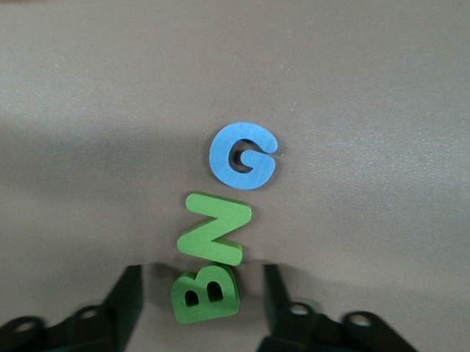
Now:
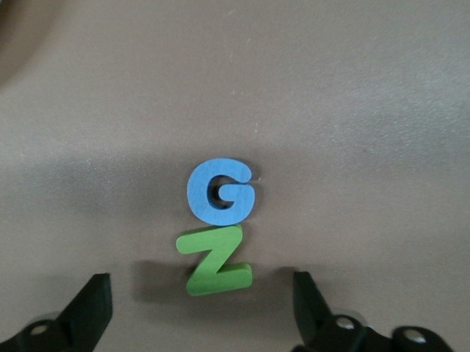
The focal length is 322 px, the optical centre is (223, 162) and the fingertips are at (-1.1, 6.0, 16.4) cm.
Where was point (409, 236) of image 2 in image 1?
[404, 248]
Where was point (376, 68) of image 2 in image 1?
[421, 84]
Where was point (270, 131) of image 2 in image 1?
[305, 113]
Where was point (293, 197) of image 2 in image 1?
[308, 182]
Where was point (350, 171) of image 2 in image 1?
[367, 173]
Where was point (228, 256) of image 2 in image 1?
[228, 231]
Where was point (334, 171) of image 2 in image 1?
[353, 168]
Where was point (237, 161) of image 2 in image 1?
[267, 131]
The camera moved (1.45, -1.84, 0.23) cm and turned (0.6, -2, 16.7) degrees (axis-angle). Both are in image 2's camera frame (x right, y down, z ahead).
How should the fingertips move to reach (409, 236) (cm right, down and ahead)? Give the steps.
Same point in image 1: (404, 248)
Lens distortion: small
Corrected for the turn = (404, 248) rotated by (-0.6, 2, -16.7) degrees = (438, 195)
Disparity in y = 195 - 236 = -41 px
Pixels from centre = 195 - 162 = 33 px
Depth = (focal length × move down - pixels from centre × move ahead) / disparity = (322 × (-1.84) - 33 × 0.23) / (-41) = (-592.48 - 7.59) / (-41) = -600.07 / (-41) = 14.6 cm
Right of the camera ≈ 8.6 cm
Down from the camera ≈ 3.4 cm
Offset = (right, down, depth) - fingertips = (8.6, 3.4, 14.6) - (-1.1, 6.0, 16.4) = (9.7, -2.6, -1.8) cm
Is that point where the fingertips would close? no
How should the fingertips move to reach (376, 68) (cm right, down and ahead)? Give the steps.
Same point in image 1: (421, 84)
Lens distortion: small
Corrected for the turn = (421, 84) rotated by (-0.6, 2, -16.7) degrees = (405, 30)
Disparity in y = 30 - 68 = -38 px
Pixels from centre = 30 - 162 = -132 px
Depth = (focal length × move down - pixels from centre × move ahead) / disparity = (322 × (-1.84) - (-132) × 0.23) / (-38) = (-592.48 - (-30.36)) / (-38) = -562.12 / (-38) = 14.8 cm
Right of the camera = (x - centre x) × depth / focal length = (376 - 223) × 14.8 / 322 = 7.0 cm
Down from the camera = (y - centre y) × depth / focal length = (68 - 162) × 14.8 / 322 = -4.3 cm
Offset = (right, down, depth) - fingertips = (7.0, -4.3, 14.8) - (-1.1, 6.0, 16.4) = (8.1, -10.3, -1.6) cm
Is that point where the fingertips would close? no
